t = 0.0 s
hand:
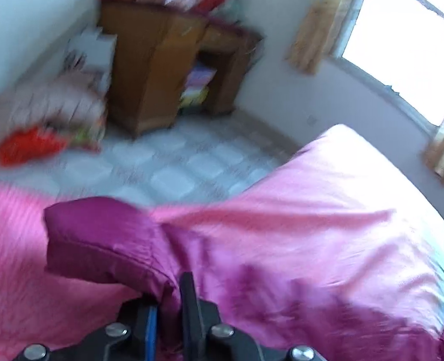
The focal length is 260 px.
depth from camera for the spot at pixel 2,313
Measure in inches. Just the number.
4
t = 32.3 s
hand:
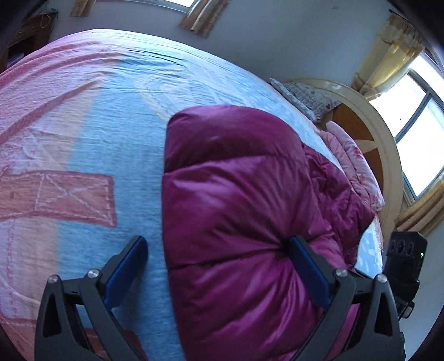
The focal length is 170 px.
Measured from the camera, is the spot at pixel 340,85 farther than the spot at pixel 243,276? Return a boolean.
True
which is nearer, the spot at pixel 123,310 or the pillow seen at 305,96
spot at pixel 123,310
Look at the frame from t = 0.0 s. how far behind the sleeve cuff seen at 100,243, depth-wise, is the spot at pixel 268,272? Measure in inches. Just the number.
4
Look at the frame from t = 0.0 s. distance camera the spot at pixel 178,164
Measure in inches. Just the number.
53
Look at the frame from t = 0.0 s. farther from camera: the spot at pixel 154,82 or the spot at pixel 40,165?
spot at pixel 154,82
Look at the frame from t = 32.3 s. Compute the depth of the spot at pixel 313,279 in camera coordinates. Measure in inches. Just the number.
3
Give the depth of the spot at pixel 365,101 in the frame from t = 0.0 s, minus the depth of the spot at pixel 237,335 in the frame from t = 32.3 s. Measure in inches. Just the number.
63
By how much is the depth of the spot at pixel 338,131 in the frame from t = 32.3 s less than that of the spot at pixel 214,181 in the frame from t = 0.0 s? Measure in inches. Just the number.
24
